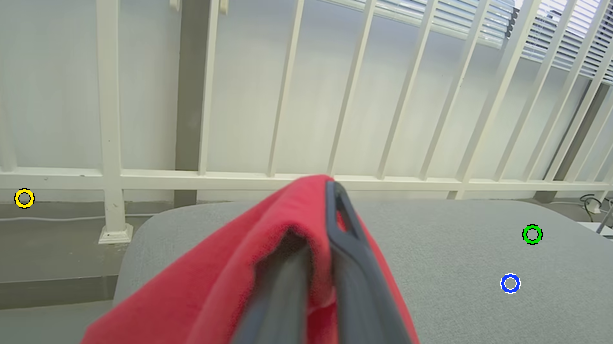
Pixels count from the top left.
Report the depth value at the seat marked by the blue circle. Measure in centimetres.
44.0 cm.
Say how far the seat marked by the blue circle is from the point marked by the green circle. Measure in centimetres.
23.6 cm.
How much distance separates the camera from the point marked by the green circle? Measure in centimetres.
61.2 cm.
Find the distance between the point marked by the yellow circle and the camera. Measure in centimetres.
83.1 cm.
